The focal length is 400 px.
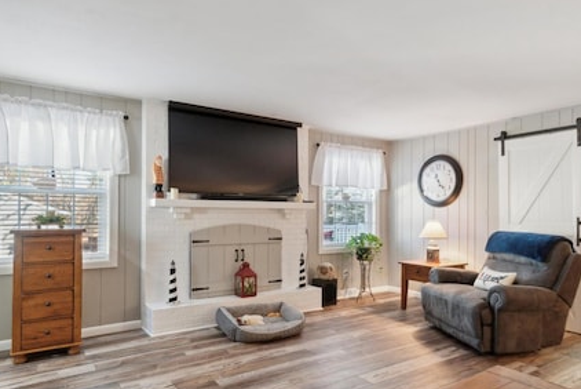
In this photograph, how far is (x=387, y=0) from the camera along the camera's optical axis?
7.34 feet

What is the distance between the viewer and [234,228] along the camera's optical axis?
15.4ft

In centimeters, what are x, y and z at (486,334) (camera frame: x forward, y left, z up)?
(341, -176, -125)

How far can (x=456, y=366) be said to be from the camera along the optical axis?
3.15 metres

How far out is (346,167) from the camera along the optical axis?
227 inches

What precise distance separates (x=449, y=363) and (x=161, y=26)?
10.9 ft

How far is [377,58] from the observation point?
3.04 meters

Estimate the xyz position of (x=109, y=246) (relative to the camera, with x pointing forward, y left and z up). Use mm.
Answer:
(4109, 1843, -536)

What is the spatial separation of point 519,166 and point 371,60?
8.79ft

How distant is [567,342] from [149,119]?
4.83 metres

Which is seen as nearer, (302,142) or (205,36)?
(205,36)

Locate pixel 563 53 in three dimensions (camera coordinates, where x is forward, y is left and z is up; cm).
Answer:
(284, -199, 102)

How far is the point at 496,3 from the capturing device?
223 centimetres

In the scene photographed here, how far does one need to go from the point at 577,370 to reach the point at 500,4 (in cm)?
288

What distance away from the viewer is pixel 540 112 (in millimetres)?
4438

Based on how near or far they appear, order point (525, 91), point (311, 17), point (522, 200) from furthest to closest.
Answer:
point (522, 200) > point (525, 91) > point (311, 17)

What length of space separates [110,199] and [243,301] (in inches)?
69.2

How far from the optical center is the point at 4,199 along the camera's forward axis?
3.71 metres

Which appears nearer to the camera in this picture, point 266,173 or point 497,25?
point 497,25

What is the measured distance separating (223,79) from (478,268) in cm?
388

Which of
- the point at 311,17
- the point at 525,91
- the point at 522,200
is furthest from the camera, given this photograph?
the point at 522,200

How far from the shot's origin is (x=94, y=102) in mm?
4129

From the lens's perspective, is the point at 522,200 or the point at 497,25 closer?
the point at 497,25
